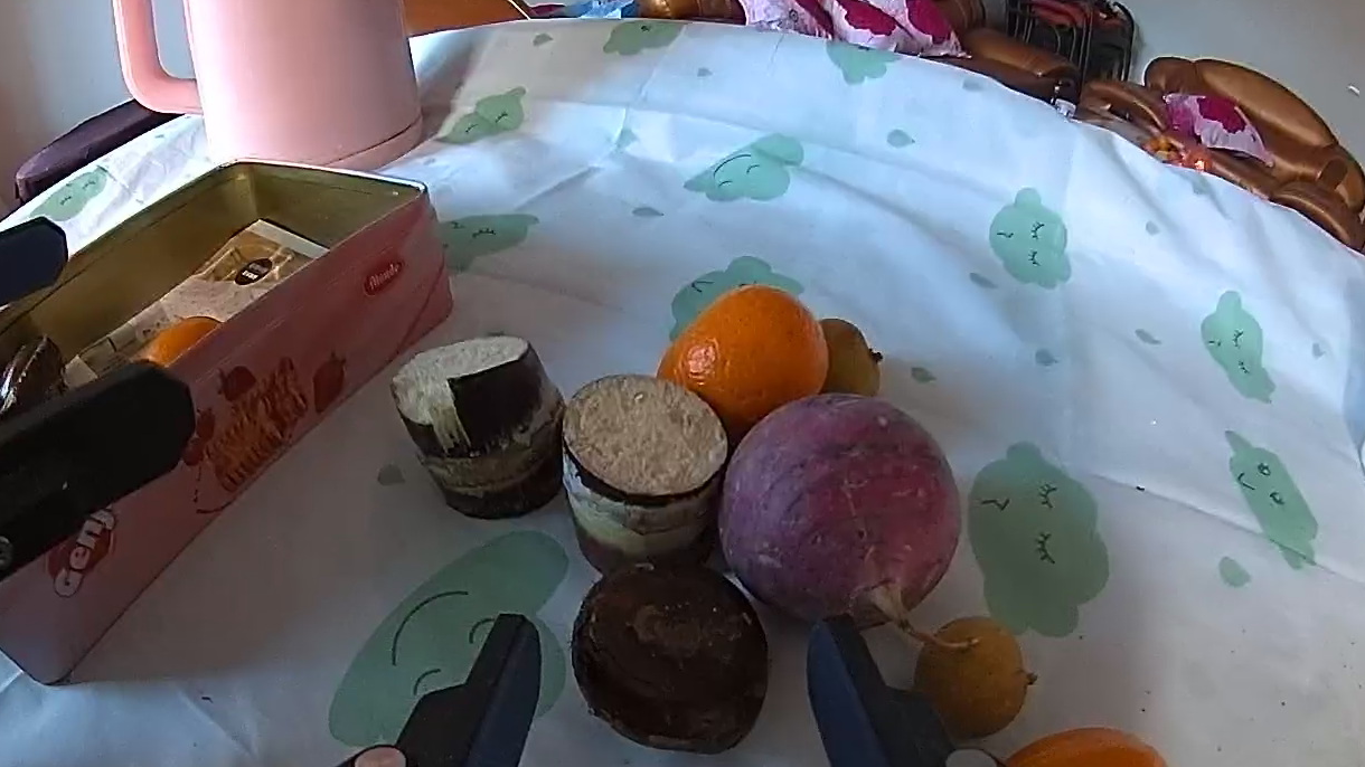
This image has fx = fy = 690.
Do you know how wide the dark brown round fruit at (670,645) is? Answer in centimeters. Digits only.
3.7
